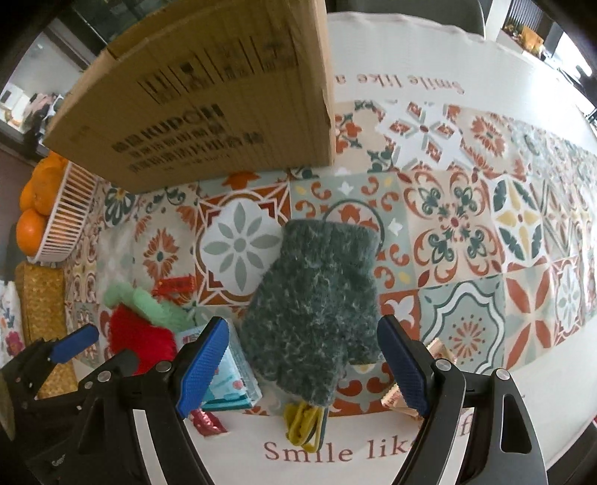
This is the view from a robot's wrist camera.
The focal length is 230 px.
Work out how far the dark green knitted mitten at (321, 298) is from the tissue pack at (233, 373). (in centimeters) 8.2 centimeters
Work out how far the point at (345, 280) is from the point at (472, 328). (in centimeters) 12.2 centimeters
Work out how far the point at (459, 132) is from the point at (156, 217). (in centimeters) 33.2 centimeters
